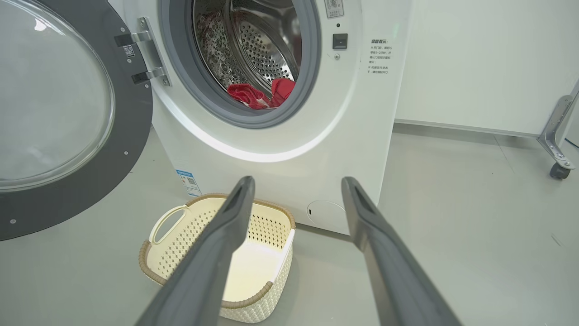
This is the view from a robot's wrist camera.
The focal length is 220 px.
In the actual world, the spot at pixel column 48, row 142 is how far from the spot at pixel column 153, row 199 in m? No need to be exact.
0.45 m.
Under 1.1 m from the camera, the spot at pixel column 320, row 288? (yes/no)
Yes.
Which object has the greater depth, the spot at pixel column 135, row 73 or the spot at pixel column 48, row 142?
The spot at pixel column 135, row 73.
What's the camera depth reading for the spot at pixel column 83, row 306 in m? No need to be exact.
0.47 m.
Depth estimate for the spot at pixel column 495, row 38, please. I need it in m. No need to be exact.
0.65 m.
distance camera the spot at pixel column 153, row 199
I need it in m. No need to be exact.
0.75 m.
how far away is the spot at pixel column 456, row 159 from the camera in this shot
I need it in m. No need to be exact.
0.79 m.
